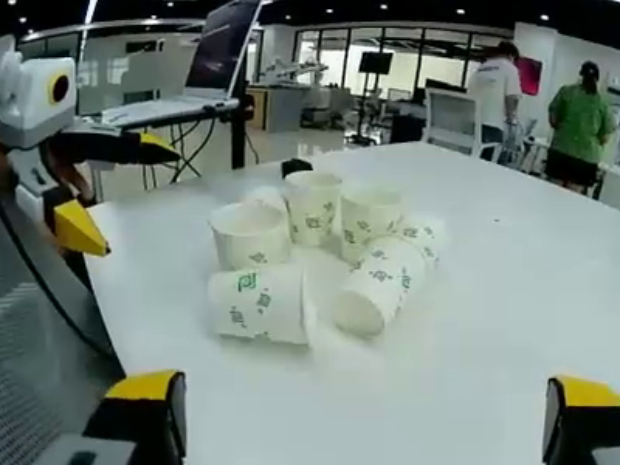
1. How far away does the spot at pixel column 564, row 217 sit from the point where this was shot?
61 centimetres.
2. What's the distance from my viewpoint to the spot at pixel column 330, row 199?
39 centimetres.
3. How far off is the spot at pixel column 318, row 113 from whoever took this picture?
522 centimetres.
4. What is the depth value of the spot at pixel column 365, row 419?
21 centimetres.
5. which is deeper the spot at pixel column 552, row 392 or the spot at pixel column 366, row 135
The spot at pixel column 366, row 135.
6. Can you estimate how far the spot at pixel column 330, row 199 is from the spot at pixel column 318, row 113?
520 centimetres.
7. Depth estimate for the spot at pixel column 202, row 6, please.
458 centimetres.
